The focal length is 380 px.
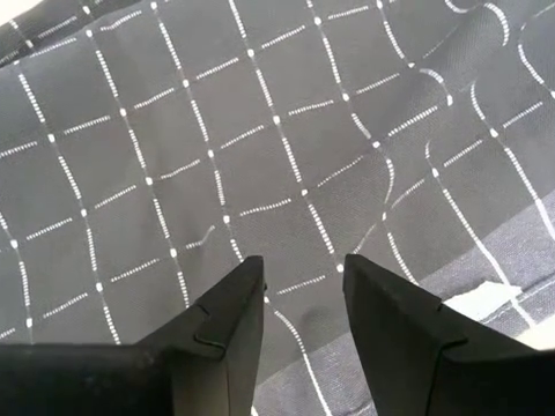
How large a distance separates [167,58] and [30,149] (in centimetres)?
8.3

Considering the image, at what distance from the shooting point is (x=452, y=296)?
0.550 ft

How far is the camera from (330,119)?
184 millimetres

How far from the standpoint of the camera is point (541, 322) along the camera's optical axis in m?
0.165

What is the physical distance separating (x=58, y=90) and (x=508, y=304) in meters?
0.239

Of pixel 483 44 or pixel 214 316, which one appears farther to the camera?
pixel 483 44

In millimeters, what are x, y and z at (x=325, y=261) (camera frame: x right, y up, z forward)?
(21, -24, 170)

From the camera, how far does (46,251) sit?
0.174 meters

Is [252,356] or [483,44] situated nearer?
[252,356]

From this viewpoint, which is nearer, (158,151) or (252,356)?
(252,356)

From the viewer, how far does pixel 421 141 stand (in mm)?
181

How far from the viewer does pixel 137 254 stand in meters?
0.173

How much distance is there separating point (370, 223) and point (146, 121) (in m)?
0.121

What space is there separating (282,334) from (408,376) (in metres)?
0.103

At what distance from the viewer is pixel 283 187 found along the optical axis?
6.98 inches

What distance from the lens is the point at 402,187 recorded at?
177 millimetres

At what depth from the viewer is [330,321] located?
16.6 cm

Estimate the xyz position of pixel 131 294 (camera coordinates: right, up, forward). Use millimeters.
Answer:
(-68, -40, 169)

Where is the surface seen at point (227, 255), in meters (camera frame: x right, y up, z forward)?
(-0.023, -0.022, 0.172)

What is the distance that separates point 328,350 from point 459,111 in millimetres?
128

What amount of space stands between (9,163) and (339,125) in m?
0.166
